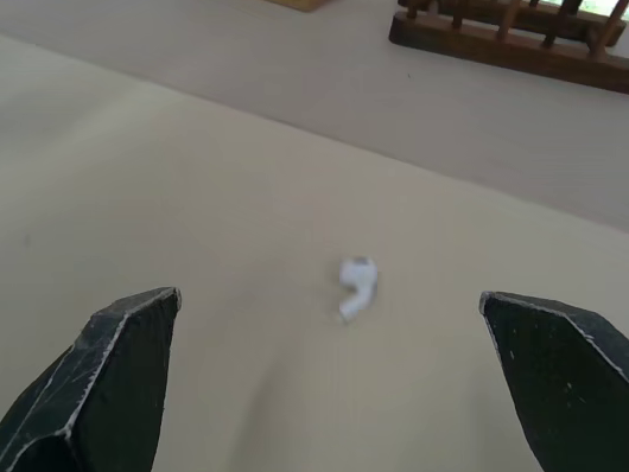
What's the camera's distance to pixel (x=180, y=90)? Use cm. 29 centimeters
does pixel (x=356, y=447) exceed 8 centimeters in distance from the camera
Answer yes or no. yes
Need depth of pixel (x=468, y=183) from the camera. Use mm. 255 millimeters
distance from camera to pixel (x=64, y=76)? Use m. 0.28 meters
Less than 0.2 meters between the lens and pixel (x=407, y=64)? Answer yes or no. no
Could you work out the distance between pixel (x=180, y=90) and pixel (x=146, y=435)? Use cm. 25 centimeters
